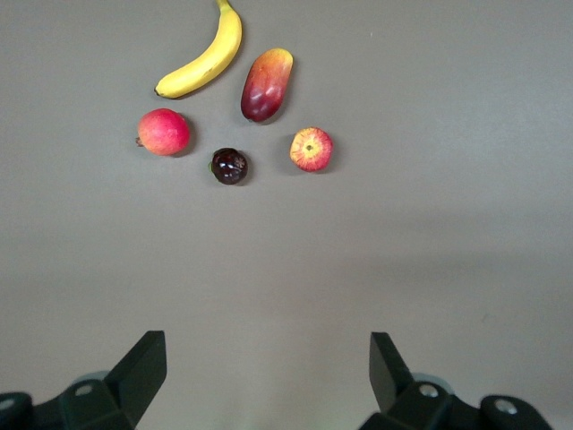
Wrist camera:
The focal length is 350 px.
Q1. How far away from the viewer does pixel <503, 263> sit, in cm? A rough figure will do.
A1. 60 centimeters

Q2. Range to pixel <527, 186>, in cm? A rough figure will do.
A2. 58 centimeters

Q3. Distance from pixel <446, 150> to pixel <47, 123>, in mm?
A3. 702 millimeters

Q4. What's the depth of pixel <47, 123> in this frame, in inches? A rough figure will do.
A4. 24 inches

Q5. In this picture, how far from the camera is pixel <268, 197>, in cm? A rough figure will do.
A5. 61 centimeters

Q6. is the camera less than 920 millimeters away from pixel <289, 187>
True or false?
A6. true

